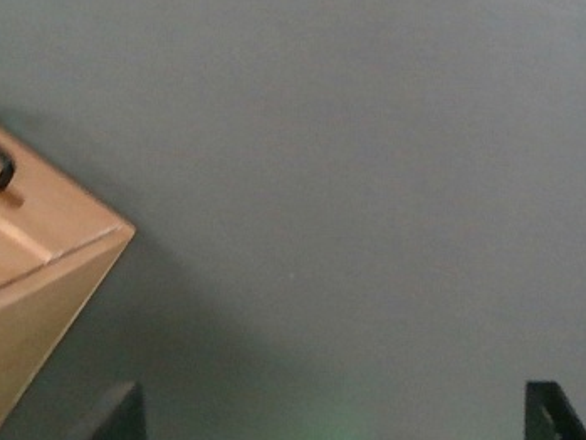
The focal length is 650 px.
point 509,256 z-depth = 69.7 cm
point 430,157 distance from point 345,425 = 32.7 cm
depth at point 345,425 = 76.4 cm
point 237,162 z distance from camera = 71.1 cm
